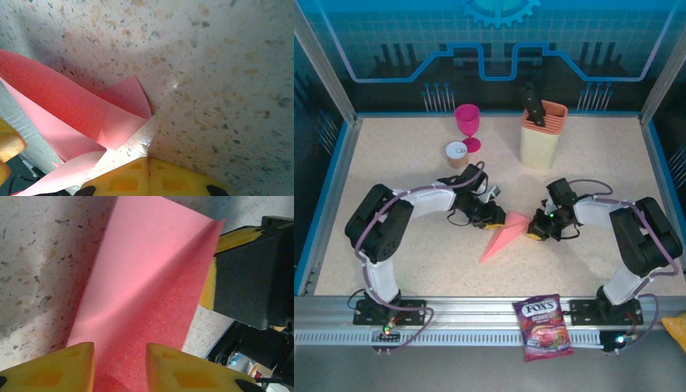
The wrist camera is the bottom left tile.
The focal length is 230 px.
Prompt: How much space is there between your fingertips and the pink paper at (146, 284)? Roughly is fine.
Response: About 2 inches straight-line.

